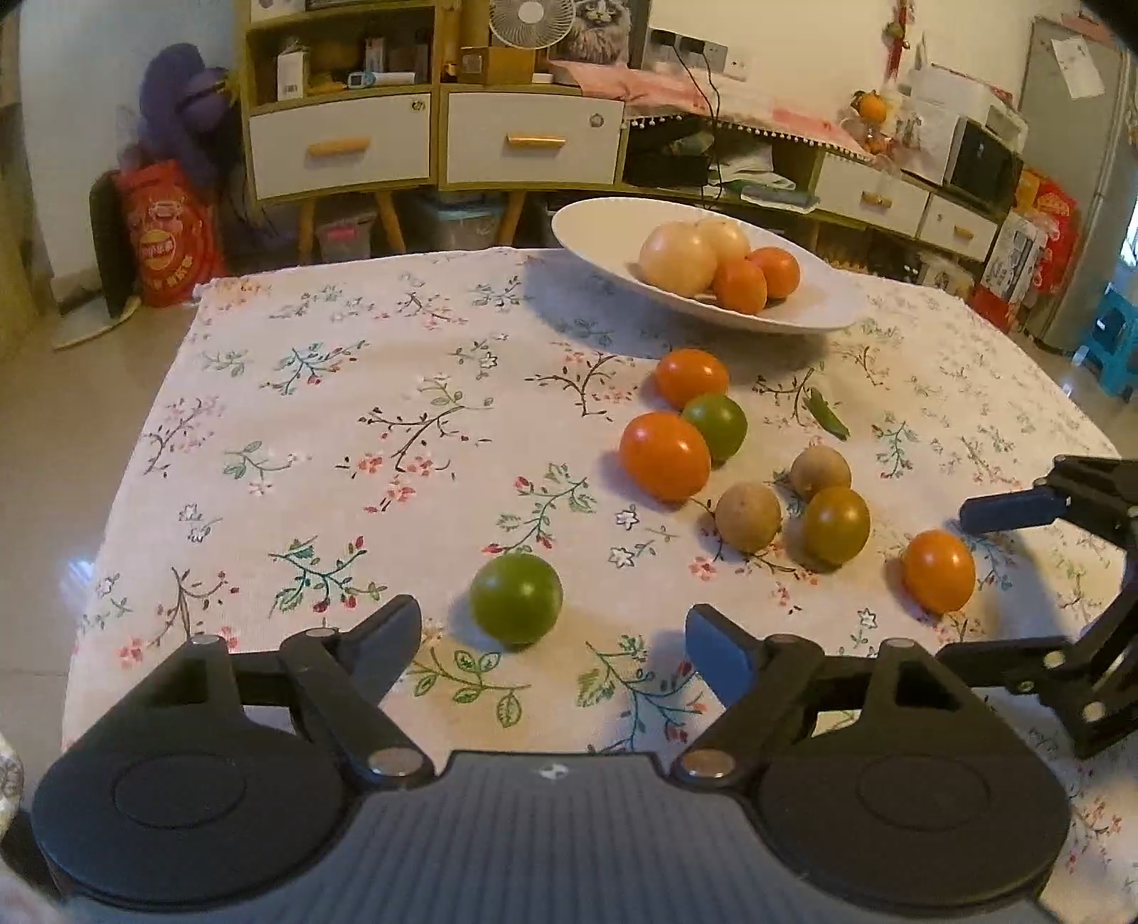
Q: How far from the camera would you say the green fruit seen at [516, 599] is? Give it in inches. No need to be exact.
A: 6 in.
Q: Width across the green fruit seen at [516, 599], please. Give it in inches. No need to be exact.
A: 1 in.
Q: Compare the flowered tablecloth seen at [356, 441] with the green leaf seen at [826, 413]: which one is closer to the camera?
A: The flowered tablecloth.
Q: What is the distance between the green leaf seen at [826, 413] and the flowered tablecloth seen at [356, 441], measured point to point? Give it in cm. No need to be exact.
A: 24 cm.
